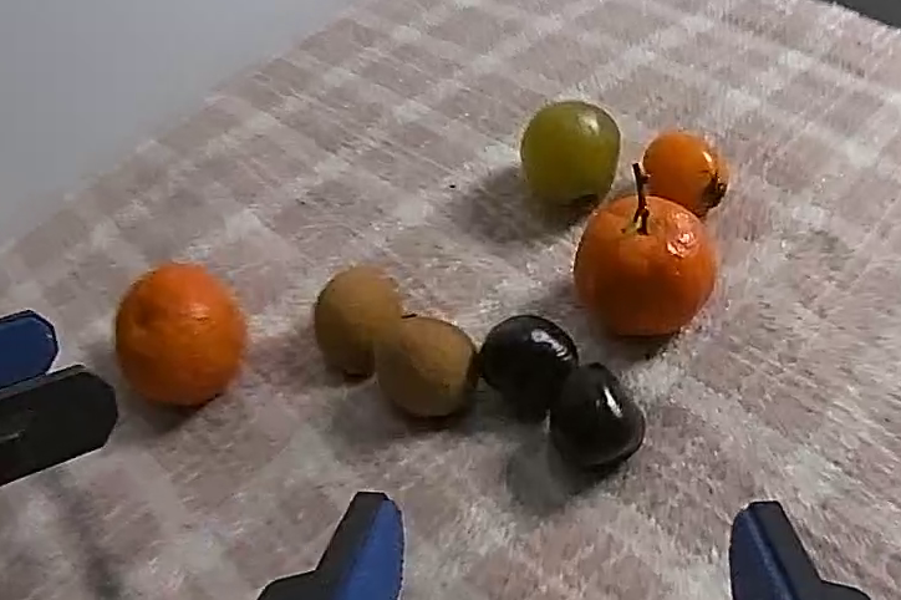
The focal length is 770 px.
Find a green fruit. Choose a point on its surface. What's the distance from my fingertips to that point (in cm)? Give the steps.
Where the fingertips would meet: at (564, 533), depth ≈ 12.9 cm
Green fruit: at (570, 150), depth ≈ 22.9 cm
Ahead = object depth − fingertip depth = 22.9 − 12.9 = 10.0 cm
Right of the fingertips ≈ 0.3 cm
Down from the fingertips ≈ -8.8 cm
Total distance = √(ahead² + right² + down²) = √(10.0² + 0.3² + (-8.8)²) = 13.3 cm
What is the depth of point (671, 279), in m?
0.19
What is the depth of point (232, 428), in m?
0.20
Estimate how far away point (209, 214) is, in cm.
25.9
